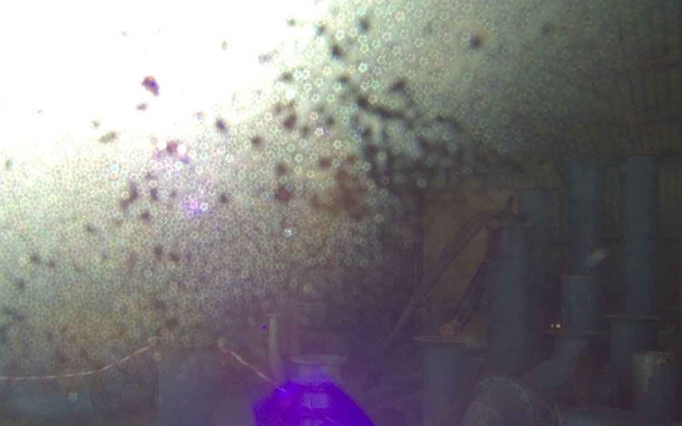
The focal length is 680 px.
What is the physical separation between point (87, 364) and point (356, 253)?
549 inches

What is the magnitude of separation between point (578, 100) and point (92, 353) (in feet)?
33.9

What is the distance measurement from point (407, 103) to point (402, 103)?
82 millimetres

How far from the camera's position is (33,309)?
6315mm

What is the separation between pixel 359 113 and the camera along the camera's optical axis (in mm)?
14437

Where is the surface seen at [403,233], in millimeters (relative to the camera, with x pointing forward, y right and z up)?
(19234, 1670, -553)

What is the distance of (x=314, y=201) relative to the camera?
20423 millimetres

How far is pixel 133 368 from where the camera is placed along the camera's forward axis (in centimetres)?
671

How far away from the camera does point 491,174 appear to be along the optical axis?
18.4 meters

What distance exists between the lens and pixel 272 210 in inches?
826

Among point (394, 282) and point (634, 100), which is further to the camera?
point (394, 282)

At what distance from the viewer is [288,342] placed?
9809mm

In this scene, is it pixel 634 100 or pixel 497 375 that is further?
pixel 634 100

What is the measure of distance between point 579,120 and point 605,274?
8369 millimetres

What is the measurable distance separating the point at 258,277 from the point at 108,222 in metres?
5.91

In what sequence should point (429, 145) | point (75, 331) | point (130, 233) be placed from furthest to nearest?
point (429, 145) → point (130, 233) → point (75, 331)

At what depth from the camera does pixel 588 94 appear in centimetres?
1326

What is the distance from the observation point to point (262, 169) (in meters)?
18.7

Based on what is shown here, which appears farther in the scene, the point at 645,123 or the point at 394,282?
the point at 394,282

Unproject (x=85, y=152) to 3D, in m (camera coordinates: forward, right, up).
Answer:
(18.22, -7.12, 1.66)

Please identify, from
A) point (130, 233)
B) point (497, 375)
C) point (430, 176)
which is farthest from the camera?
point (430, 176)

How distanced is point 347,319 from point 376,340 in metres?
2.10

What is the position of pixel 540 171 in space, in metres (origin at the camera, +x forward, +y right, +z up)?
(17.82, 4.80, 0.95)
